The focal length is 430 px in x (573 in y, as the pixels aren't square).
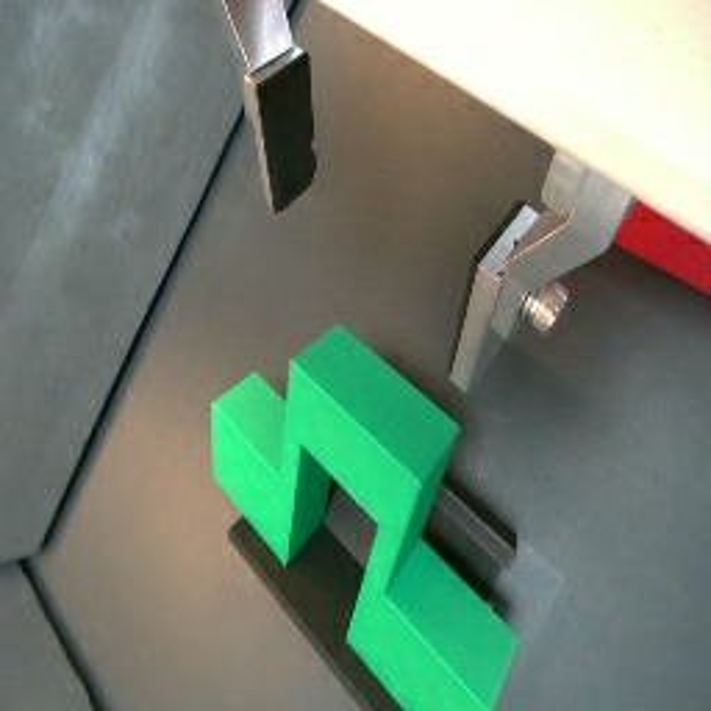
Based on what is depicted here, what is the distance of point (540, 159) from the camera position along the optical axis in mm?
237

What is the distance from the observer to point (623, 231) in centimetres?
20.2

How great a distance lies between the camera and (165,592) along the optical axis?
0.288 m

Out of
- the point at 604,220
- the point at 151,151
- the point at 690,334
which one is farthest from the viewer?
the point at 151,151

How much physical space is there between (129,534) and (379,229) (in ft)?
0.775

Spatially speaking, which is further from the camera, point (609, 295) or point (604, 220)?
point (609, 295)

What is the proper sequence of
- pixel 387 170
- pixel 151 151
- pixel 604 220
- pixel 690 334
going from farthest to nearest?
pixel 151 151
pixel 387 170
pixel 690 334
pixel 604 220

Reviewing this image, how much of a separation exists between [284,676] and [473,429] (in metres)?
0.153

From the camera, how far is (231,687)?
0.261 meters

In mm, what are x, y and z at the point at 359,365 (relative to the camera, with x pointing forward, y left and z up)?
(176, -5, -3)

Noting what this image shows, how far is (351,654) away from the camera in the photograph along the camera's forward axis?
0.678 feet

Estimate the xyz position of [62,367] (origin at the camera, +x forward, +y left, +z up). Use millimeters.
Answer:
(310, 206, -7)

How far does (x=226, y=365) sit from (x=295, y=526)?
114 mm

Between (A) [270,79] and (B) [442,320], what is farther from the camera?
(B) [442,320]

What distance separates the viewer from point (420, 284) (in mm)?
253

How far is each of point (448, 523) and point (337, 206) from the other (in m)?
0.160

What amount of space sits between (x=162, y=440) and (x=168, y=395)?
24 mm

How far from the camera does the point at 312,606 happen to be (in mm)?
216

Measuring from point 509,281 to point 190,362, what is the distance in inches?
9.99

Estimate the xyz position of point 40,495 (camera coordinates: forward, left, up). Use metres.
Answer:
(0.321, 0.230, -0.079)

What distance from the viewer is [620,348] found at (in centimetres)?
21.1

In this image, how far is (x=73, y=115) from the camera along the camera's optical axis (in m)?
0.286

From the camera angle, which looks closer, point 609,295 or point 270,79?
point 270,79
